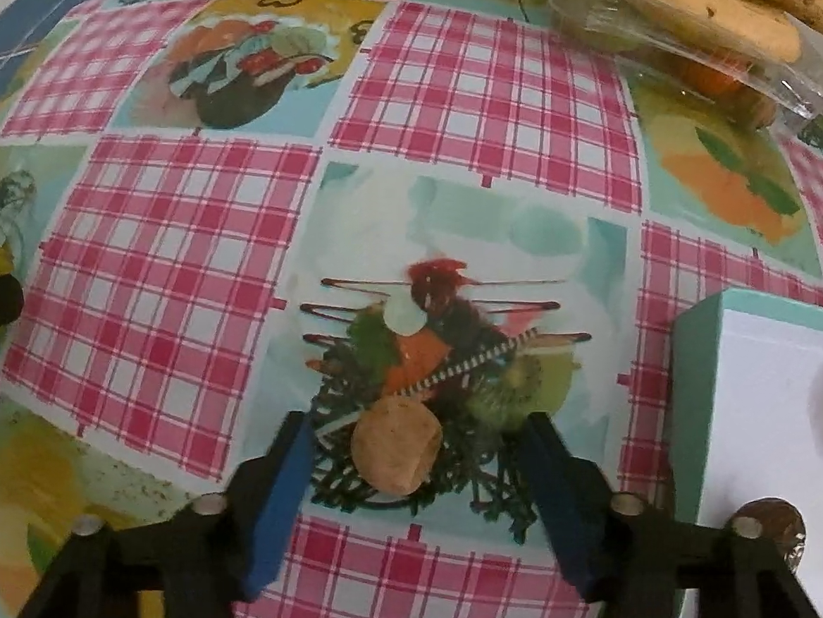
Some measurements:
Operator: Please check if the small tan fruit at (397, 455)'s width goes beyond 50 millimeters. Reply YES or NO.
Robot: NO
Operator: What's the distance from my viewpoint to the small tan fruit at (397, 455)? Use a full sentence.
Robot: Along the camera's viewing axis, the small tan fruit at (397, 455) is 101 millimeters out.
